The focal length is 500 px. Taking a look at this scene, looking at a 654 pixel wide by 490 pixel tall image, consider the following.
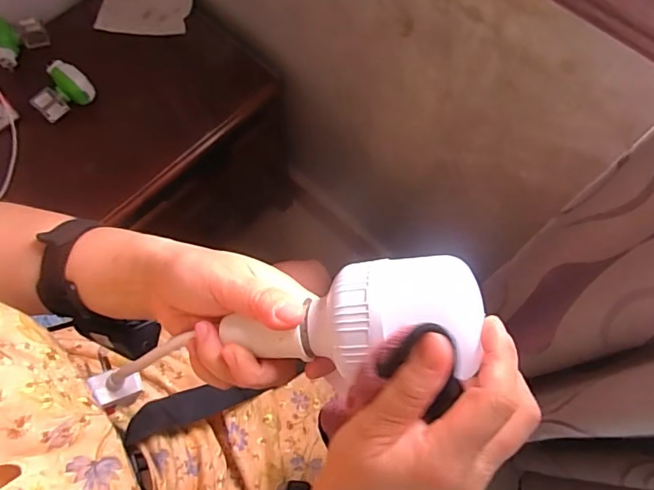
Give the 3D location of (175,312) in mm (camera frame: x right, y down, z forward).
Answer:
(-94, 42, 314)

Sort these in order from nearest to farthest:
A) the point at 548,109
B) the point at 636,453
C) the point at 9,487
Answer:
the point at 9,487, the point at 548,109, the point at 636,453

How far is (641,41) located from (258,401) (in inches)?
19.91

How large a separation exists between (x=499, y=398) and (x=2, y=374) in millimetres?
241

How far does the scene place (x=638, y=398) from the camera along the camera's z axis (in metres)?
0.377

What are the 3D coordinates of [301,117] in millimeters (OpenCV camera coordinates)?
(-50, -249, 983)

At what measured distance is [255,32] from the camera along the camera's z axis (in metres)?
0.906

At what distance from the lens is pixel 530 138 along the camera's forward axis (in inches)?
22.21

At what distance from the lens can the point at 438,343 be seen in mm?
223

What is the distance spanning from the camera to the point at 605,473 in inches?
25.96

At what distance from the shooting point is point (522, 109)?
1.791 feet

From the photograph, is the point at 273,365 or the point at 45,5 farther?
the point at 45,5

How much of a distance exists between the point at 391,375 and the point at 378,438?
2.9 cm

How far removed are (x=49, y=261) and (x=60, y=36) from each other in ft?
2.233

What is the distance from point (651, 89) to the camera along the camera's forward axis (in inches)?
16.59

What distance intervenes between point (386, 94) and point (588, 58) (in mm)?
323

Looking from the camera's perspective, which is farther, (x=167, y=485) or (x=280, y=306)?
(x=167, y=485)

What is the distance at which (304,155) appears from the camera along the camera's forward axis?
1.043 meters

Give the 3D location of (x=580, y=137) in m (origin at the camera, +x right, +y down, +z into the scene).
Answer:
(0.261, -0.111, 0.514)

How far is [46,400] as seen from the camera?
0.880ft

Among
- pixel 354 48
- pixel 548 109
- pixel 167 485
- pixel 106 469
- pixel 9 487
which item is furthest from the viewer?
pixel 354 48

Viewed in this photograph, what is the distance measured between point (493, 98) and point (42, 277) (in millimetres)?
478

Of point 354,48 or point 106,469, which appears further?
point 354,48
